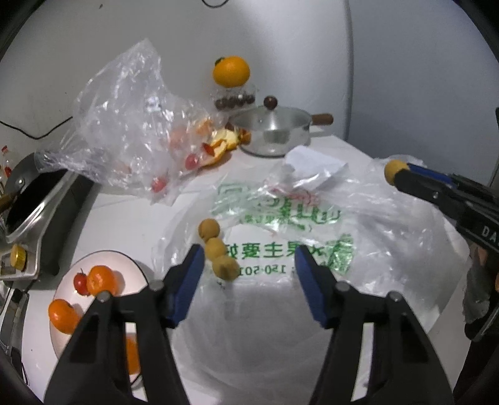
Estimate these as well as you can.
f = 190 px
Operator: Tap the small yellow-green fruit located at (x=226, y=267) on its right side, camera view. Does the small yellow-green fruit located at (x=226, y=267) end up closer or farther, relative to the orange located at (x=101, y=279)?
Robot: closer
Operator: To drag the plate located at (x=130, y=277) away from the centre of the photo, which way should it be pulled, left or right?
Robot: left
Operator: Would the right arm have the shorter reach to the orange located at (x=101, y=279), if arms stood at the photo's left and right edges?
Robot: no
Operator: Would a gripper nudging the plate located at (x=130, y=277) straight to the image's vertical midline push it left or right?
Robot: right
